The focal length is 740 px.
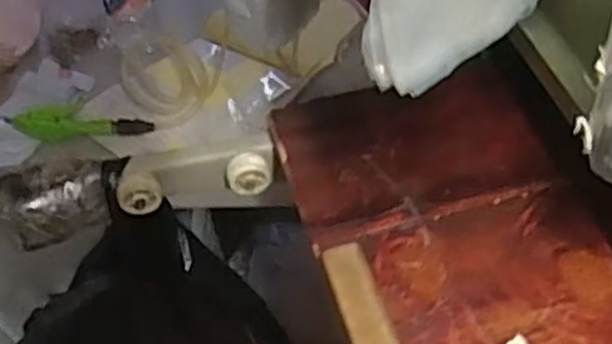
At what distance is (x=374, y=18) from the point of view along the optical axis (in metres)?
0.50

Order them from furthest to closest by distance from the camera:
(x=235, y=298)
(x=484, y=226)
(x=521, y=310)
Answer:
(x=235, y=298), (x=484, y=226), (x=521, y=310)

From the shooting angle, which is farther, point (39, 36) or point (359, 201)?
point (39, 36)

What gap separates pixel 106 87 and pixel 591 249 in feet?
2.45

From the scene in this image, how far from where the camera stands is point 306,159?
719 millimetres

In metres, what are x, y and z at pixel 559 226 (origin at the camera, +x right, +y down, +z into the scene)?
(0.222, 0.048, 0.643)

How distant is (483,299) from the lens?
588 mm

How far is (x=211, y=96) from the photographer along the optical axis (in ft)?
3.45

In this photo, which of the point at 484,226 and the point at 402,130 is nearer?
the point at 484,226

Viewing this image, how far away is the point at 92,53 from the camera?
113.3 cm

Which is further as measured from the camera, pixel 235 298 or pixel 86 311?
pixel 235 298

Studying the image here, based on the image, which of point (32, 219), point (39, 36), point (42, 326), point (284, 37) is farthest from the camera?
point (39, 36)

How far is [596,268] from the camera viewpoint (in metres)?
0.61

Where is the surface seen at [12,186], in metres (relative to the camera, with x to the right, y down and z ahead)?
(-0.283, 0.015, 0.733)

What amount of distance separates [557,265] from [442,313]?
0.369ft

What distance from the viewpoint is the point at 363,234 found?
0.64 meters

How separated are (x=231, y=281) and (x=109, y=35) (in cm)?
44.7

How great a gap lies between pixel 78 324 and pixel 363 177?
16.52 inches

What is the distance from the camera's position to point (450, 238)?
63.8cm

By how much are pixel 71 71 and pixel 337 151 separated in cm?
55.4

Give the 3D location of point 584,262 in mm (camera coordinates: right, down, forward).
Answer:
(234, 76, 614)

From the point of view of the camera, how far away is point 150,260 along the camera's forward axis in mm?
849

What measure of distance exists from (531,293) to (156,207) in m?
0.37
